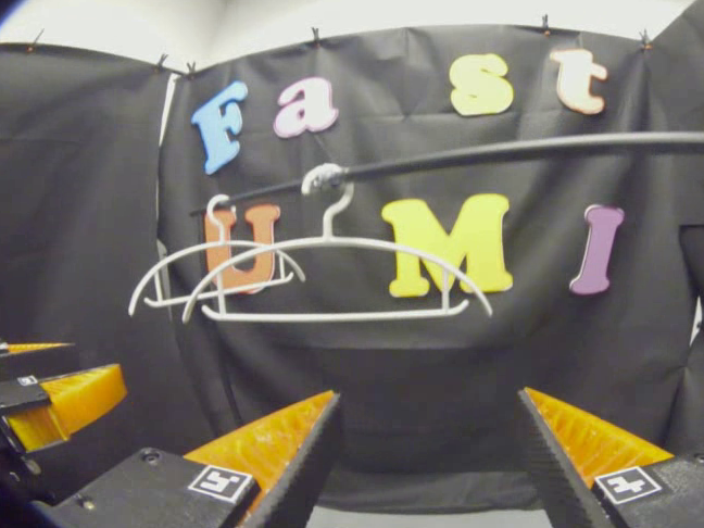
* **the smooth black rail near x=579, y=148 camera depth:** 21 cm.
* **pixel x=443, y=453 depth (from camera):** 101 cm.
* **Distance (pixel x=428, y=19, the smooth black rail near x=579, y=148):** 123 cm.
